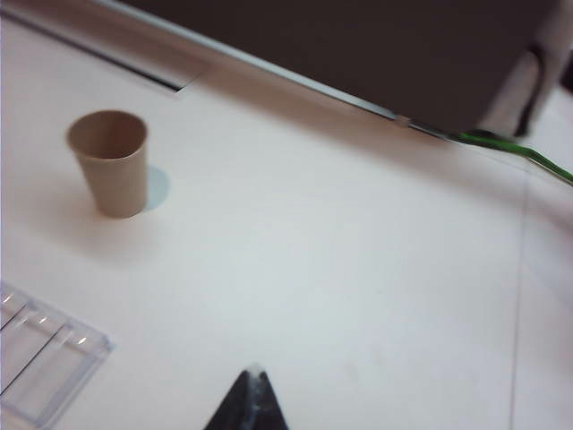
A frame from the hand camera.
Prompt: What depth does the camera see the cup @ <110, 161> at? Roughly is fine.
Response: Estimated at 0.37 m.

